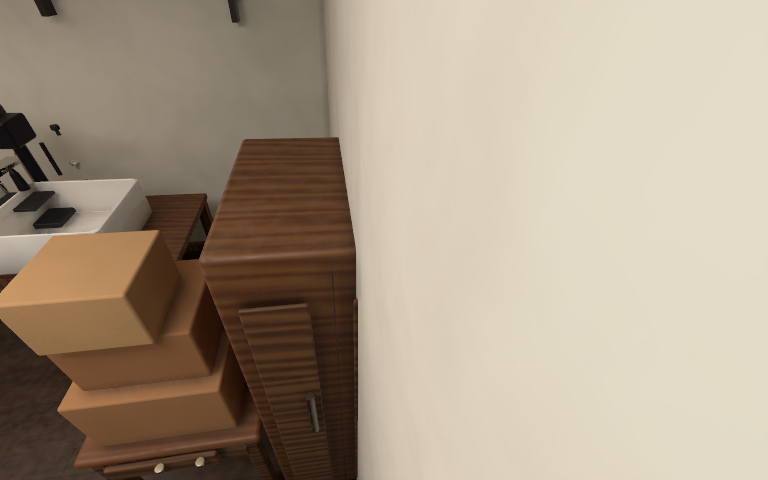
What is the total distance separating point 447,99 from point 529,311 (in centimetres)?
9.8

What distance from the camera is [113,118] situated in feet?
6.96

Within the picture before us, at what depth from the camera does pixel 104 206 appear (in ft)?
6.55

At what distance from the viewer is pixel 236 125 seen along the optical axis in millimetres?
2267

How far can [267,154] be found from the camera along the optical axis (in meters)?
1.05

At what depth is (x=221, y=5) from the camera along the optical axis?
185.9cm

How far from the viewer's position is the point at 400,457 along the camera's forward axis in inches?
13.27

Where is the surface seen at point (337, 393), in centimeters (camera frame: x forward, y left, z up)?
(109.9, 14.9, -49.3)

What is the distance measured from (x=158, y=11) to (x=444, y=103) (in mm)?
2385

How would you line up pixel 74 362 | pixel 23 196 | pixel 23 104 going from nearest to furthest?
pixel 74 362 → pixel 23 196 → pixel 23 104

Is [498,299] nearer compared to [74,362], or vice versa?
[498,299]

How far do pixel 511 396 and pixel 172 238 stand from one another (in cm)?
214.3

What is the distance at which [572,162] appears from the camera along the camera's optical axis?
7.7cm

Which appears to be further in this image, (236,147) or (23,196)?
(236,147)

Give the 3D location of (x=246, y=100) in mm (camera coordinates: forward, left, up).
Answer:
(2180, 876, 889)

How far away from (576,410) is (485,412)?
58 mm

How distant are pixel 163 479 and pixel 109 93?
7.007ft

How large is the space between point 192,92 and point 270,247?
1.91 m

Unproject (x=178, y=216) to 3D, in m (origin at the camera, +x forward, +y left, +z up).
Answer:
(2.039, 1.224, 0.140)

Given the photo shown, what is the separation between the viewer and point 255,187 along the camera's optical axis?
0.90 m

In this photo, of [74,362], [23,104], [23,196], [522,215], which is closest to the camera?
[522,215]

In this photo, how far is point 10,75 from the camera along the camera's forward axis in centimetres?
190.1

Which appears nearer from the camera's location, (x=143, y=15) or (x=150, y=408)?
(x=150, y=408)
